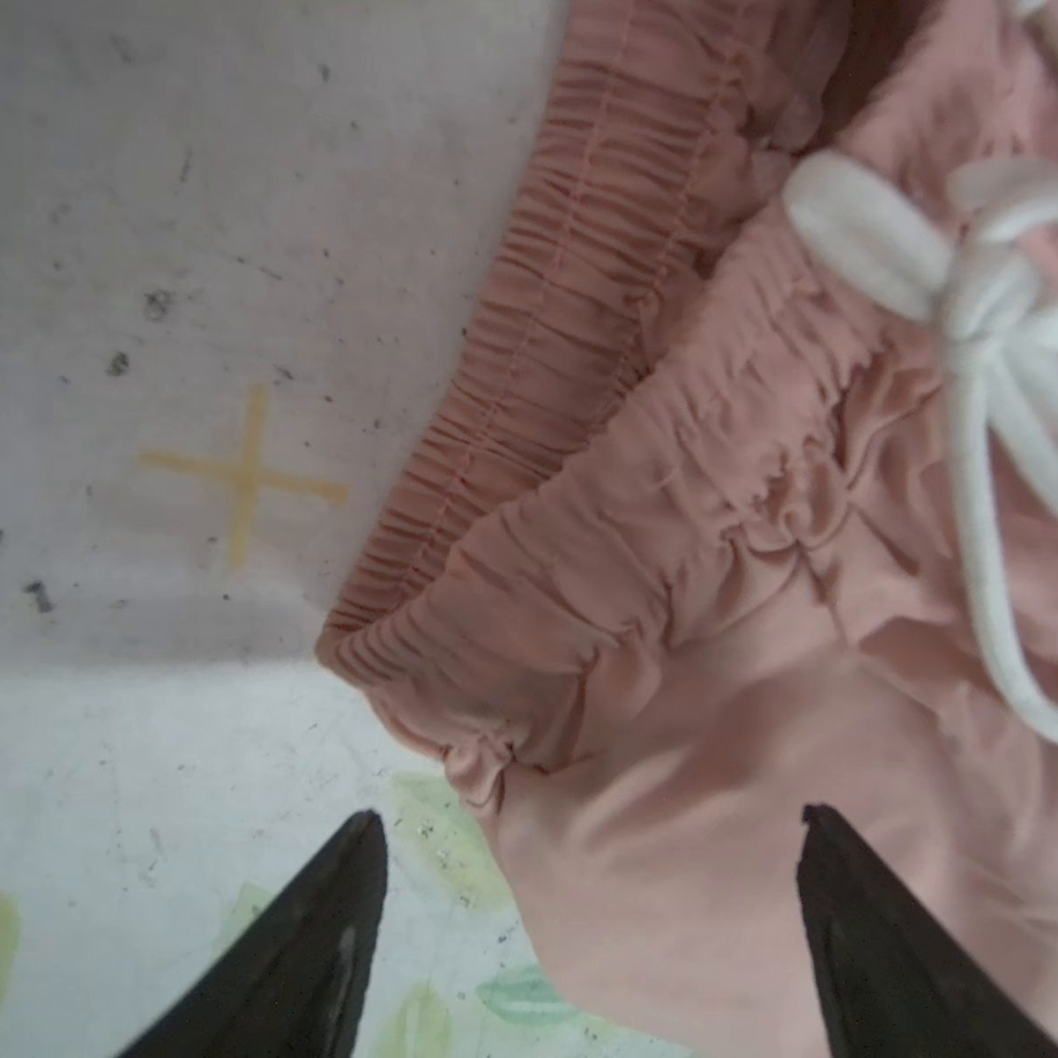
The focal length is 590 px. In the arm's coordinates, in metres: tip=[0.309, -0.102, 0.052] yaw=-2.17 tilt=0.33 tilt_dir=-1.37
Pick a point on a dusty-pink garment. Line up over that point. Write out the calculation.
Dusty-pink garment: at (649, 614)
Spot straight below the gripper: (587, 836)
Error right in the image ≈ 0.012 m
Error up in the image ≈ 0.035 m
Image right, in the arm's axes = (cos(yaw), sin(yaw)) = (cos(-2.17), sin(-2.17)) = (-0.564, -0.826)
Image up, in the arm's axes = (-sin(yaw), cos(yaw)) = (0.826, -0.564)
Move = error right · image right + error up · image up = 0.012 · (-0.564, -0.826) + 0.035 · (0.826, -0.564) = (0.022, -0.030) m
New position = tip + move = (0.309, -0.102) + (0.022, -0.030) = (0.331, -0.132) m
Length of the move = √(0.022² + (-0.030)²) = 0.037 m
Already lined up (within 0.02 m)? 0.037 ≥ 0.02, so no
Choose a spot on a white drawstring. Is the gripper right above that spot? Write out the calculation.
White drawstring: at (972, 292)
Spot straight below the gripper: (587, 836)
Error right in the image ≈ 0.044 m
Error up in the image ≈ 0.079 m
Image right, in the arm's axes = (cos(yaw), sin(yaw)) = (cos(-2.17), sin(-2.17)) = (-0.564, -0.826)
Image up, in the arm's axes = (-sin(yaw), cos(yaw)) = (0.826, -0.564)
Move = error right · image right + error up · image up = 0.044 · (-0.564, -0.826) + 0.079 · (0.826, -0.564) = (0.040, -0.081) m
New position = tip + move = (0.309, -0.102) + (0.040, -0.081) = (0.349, -0.183) m
Length of the move = √(0.040² + (-0.081)²) = 0.090 m
Lined up (within 0.02 m)? 0.090 ≥ 0.02, so no
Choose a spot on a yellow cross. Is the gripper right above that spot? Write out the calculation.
Yellow cross: at (243, 475)
Spot straight below the gripper: (587, 836)
Error right in the image ≈ -0.055 m
Error up in the image ≈ 0.053 m
Image right, in the arm's axes = (cos(yaw), sin(yaw)) = (cos(-2.17), sin(-2.17)) = (-0.564, -0.826)
Image up, in the arm's axes = (-sin(yaw), cos(yaw)) = (0.826, -0.564)
Move = error right · image right + error up · image up = -0.055 · (-0.564, -0.826) + 0.053 · (0.826, -0.564) = (0.075, 0.016) m
New position = tip + move = (0.309, -0.102) + (0.075, 0.016) = (0.384, -0.086) m
Length of the move = √(0.075² + 0.016²) = 0.077 m
Lined up (within 0.02 m)? 0.077 ≥ 0.02, so no
